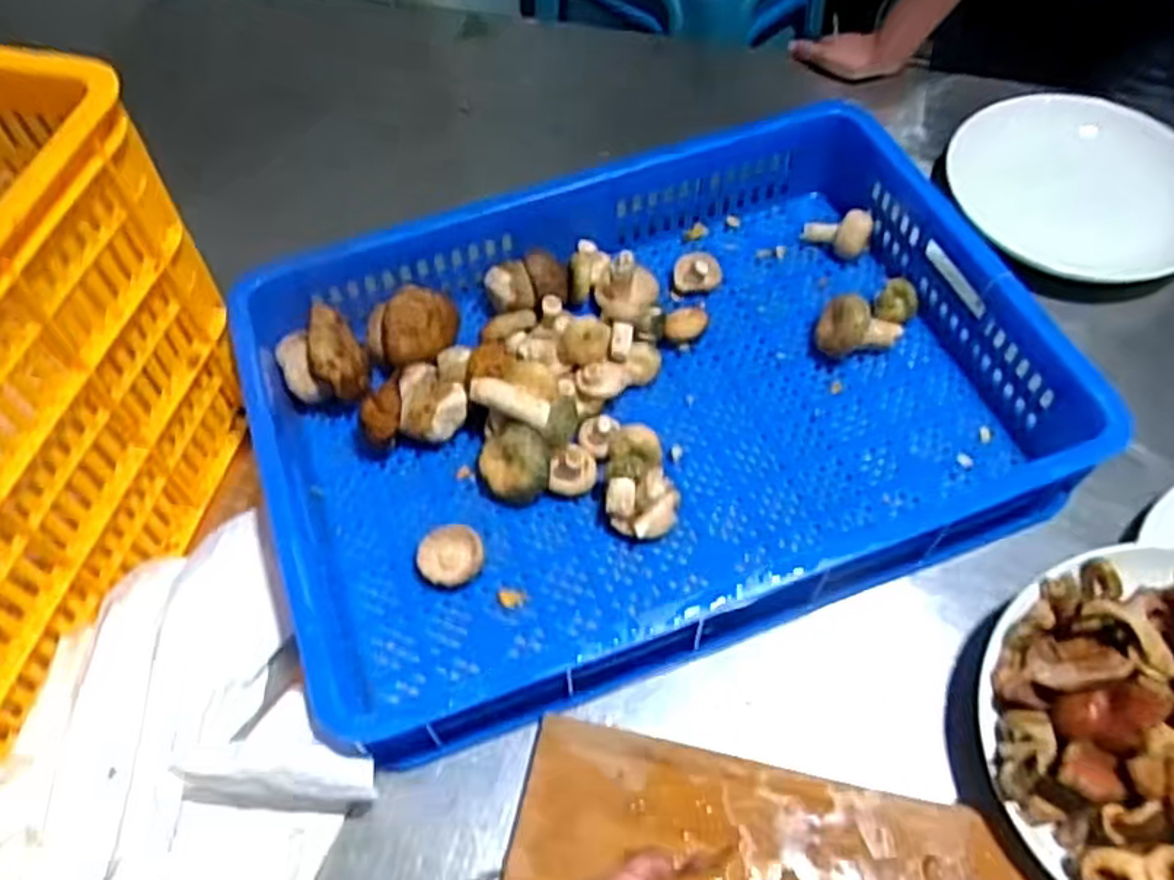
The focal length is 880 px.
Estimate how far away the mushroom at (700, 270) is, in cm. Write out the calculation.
Endpoints: (672, 273), (722, 273)
True size ~ 4.7 cm
Size in the image = 722 - 672 = 50 px
Distance from the camera = focal length * true size / size in the image = 880 * 4.7 / 50 = 82.7 cm
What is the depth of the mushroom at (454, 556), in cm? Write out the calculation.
Endpoints: (414, 555), (485, 555)
True size ~ 5.3 cm
Size in the image = 485 - 414 = 71 px
Distance from the camera = focal length * true size / size in the image = 880 * 5.3 / 71 = 65.7 cm
